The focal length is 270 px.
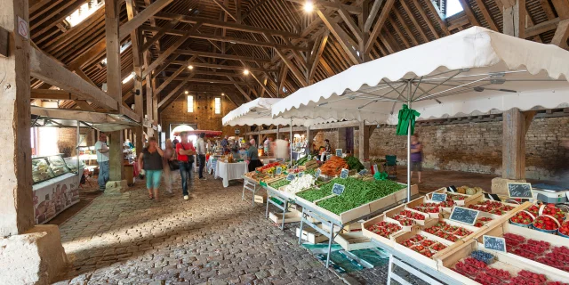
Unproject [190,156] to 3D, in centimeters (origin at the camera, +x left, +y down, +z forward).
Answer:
(248, 36, 705)

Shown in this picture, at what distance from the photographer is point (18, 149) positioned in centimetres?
265

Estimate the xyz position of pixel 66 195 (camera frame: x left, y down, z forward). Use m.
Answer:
(4.86, 1.18, 5.95)

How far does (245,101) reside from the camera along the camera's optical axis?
994 inches

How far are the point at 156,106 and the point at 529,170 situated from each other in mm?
18964

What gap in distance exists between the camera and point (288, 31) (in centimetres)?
1201

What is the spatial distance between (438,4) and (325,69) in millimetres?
5378

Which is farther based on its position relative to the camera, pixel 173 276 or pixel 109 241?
pixel 109 241

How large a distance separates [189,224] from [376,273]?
129 inches

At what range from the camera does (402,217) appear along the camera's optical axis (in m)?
2.79

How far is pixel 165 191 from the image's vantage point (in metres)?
7.86

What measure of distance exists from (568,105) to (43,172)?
8.91 m

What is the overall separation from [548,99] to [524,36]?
2.34m

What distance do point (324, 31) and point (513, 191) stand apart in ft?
28.9

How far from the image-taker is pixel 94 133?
59.4 ft

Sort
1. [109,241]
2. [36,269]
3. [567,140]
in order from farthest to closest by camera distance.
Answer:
[567,140] → [109,241] → [36,269]

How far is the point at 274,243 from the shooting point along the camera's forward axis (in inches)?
154

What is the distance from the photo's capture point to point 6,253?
102 inches

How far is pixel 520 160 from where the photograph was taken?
515 centimetres

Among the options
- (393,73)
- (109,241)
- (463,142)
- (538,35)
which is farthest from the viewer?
(463,142)

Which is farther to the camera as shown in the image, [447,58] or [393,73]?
[393,73]

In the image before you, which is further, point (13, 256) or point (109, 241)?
point (109, 241)

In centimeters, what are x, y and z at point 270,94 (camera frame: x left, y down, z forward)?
(85, -293, 1641)
